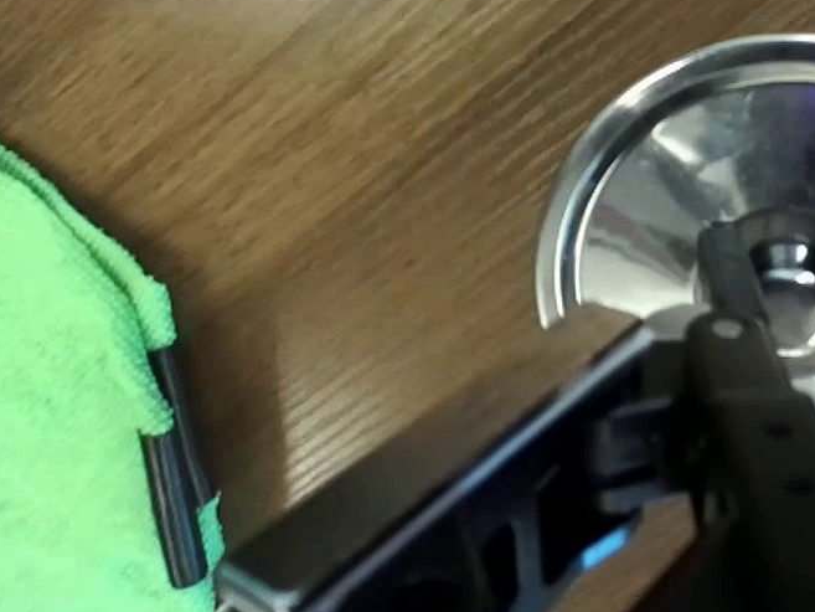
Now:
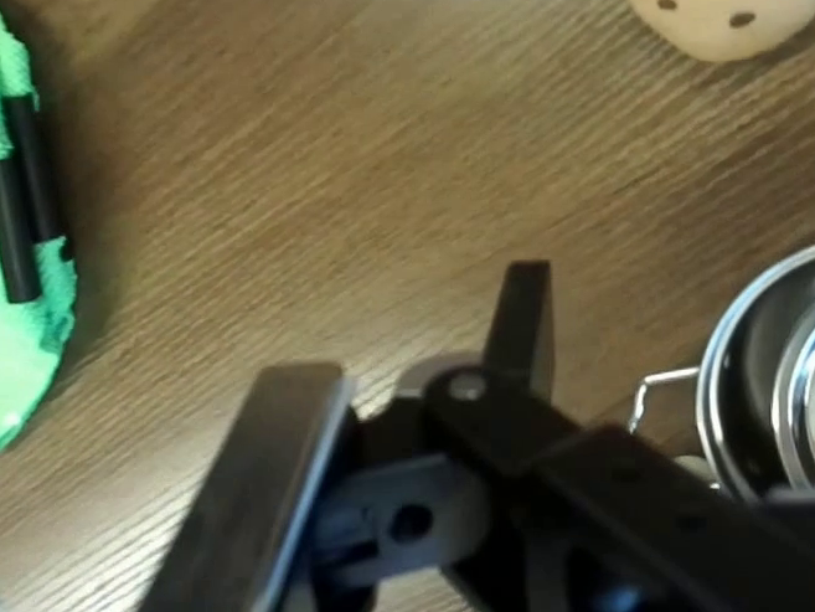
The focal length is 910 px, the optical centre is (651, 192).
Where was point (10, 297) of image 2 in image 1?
[175, 581]
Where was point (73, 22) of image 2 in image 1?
[211, 245]
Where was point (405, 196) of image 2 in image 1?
hidden
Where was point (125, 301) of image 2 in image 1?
hidden
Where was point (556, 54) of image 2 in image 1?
hidden
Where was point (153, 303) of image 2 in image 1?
hidden
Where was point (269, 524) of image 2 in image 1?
on the gripper
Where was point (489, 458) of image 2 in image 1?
on the gripper
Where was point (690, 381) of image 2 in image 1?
out of view
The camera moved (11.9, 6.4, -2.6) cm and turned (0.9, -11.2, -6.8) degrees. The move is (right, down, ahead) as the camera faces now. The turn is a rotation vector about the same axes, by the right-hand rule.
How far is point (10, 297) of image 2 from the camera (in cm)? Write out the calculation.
In image 1: (175, 581)
Lens distortion: small
Without the rotation = (175, 581) rotated by (-0.9, 11.2, 6.8) degrees = (342, 521)
Shift in x = 342 - 10 = 332 px
Pixels from centre = 342 - 651 = -309 px
Depth = (focal length * move right - pixels from centre * move ahead) / shift = (910 * 11.9 - (-309) * (-2.6)) / 332 = (10829 - 803.4) / 332 = 10025.6 / 332 = 30.2 cm
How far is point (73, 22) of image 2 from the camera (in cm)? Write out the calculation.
In image 1: (211, 245)
Lens distortion: small
Without the rotation = (211, 245) rotated by (-0.9, 11.2, 6.8) degrees = (410, 216)
Shift in x = 410 - 73 = 337 px
Pixels from centre = 410 - 651 = -241 px
Depth = (focal length * move right - pixels from centre * move ahead) / shift = (910 * 11.9 - (-241) * (-2.6)) / 337 = (10829 - 626.6) / 337 = 10202.4 / 337 = 30.3 cm
